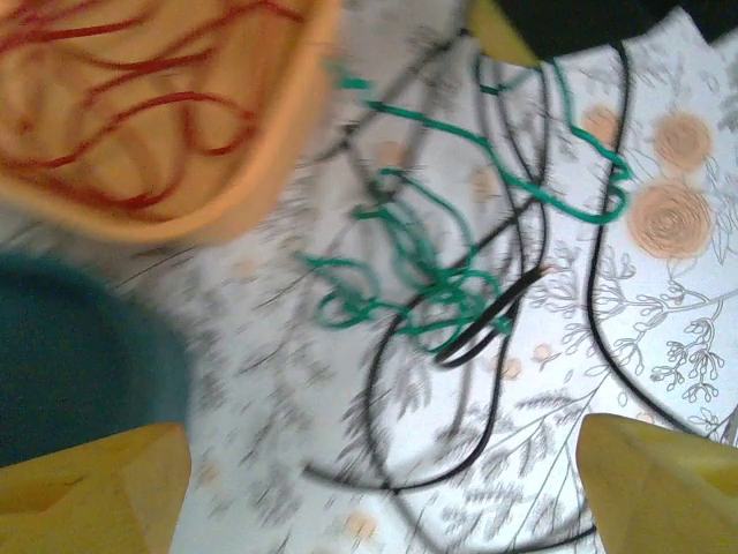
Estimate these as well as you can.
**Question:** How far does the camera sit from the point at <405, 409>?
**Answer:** 20.9cm

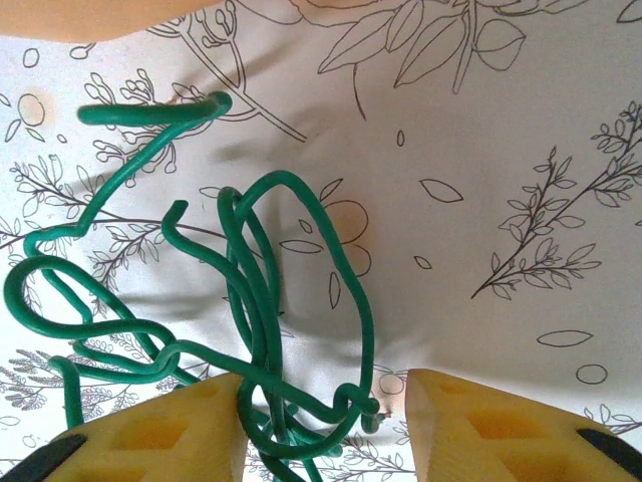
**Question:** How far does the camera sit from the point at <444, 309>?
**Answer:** 9.6cm

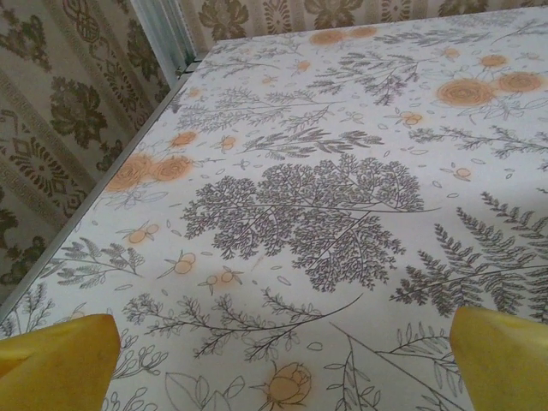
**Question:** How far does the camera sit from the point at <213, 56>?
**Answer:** 40.6cm

